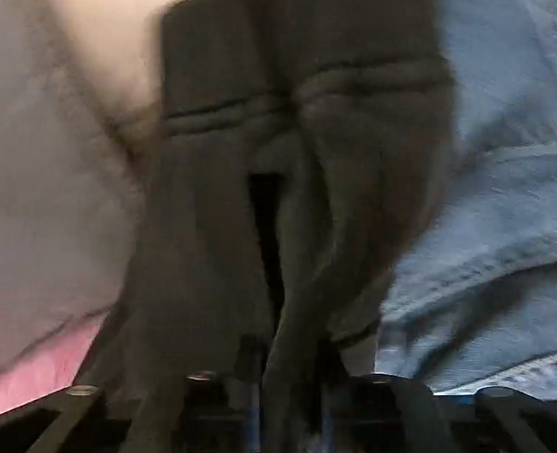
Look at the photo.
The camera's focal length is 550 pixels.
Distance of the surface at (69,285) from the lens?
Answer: about 514 mm
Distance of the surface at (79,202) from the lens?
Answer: about 495 mm
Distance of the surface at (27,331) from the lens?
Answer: about 565 mm
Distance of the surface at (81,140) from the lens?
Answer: about 490 mm
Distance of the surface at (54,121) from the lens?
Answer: about 491 mm
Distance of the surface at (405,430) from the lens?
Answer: about 78 mm
